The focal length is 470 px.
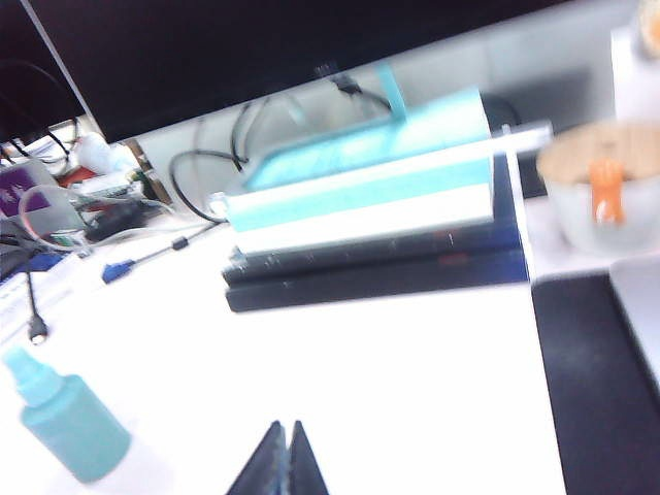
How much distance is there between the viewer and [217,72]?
0.454 meters

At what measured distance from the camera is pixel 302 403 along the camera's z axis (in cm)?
35.2

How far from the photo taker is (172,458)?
1.144 feet

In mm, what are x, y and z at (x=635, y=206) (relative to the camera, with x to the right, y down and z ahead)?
(213, -28, 335)

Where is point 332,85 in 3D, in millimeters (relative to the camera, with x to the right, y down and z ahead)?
(-4, -192, 559)

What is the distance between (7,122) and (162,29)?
0.638 metres

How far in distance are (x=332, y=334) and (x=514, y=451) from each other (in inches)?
6.98

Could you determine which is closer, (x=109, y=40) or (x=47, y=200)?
(x=109, y=40)

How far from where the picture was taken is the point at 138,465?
1.160ft

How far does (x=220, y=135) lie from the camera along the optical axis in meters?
0.662

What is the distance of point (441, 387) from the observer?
1.061 ft

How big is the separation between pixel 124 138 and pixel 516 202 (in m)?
0.407

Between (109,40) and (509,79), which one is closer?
(109,40)

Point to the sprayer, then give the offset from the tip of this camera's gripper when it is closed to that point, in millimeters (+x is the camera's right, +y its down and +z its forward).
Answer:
[63, 417], offset (-176, 79, 224)

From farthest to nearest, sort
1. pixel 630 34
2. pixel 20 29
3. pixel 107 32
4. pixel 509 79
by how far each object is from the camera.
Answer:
pixel 20 29
pixel 509 79
pixel 107 32
pixel 630 34

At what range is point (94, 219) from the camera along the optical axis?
0.813 m

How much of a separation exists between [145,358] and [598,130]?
463mm

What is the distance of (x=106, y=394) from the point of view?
44.0 cm
